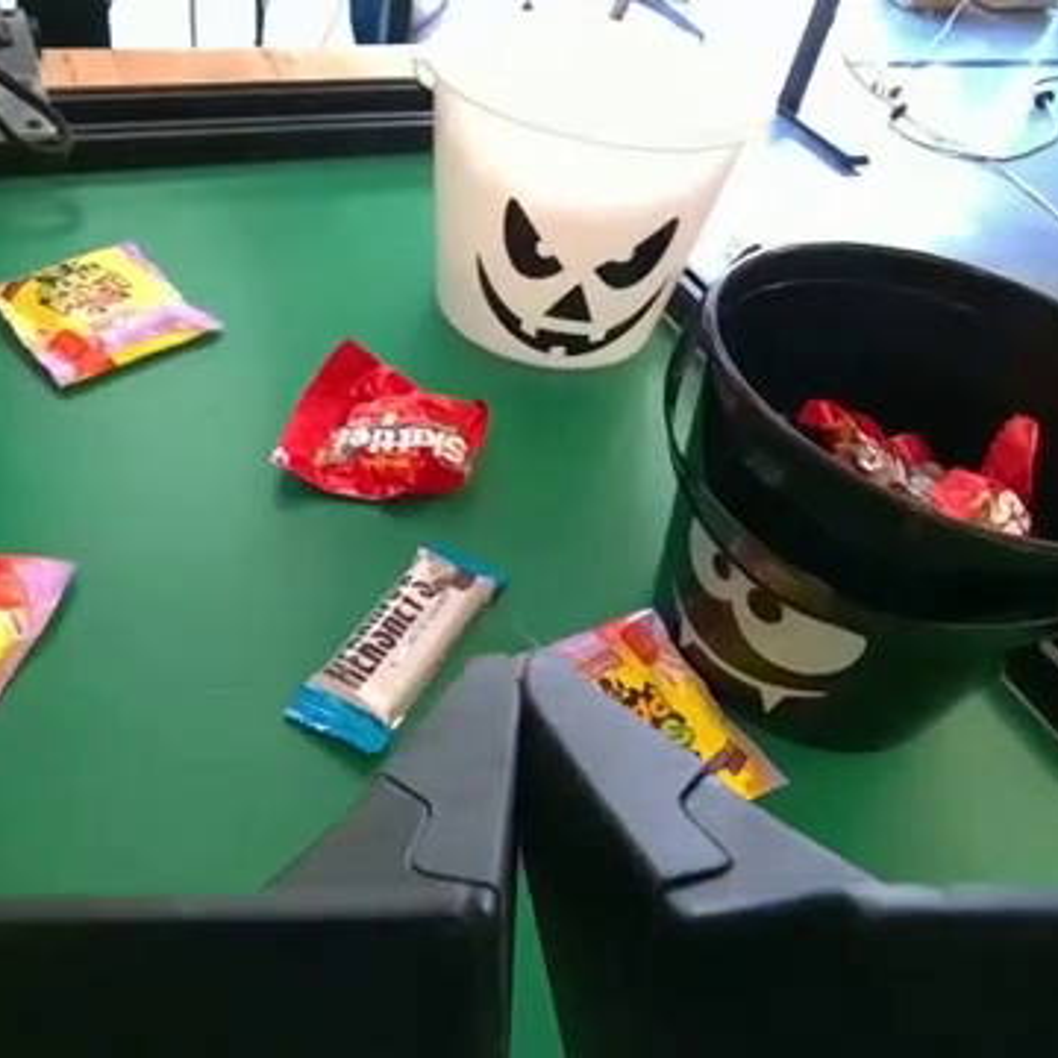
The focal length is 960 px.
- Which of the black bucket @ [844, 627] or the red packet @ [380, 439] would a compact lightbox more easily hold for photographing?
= the red packet
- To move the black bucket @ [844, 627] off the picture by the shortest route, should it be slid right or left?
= right
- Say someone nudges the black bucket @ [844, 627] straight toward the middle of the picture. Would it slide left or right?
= left
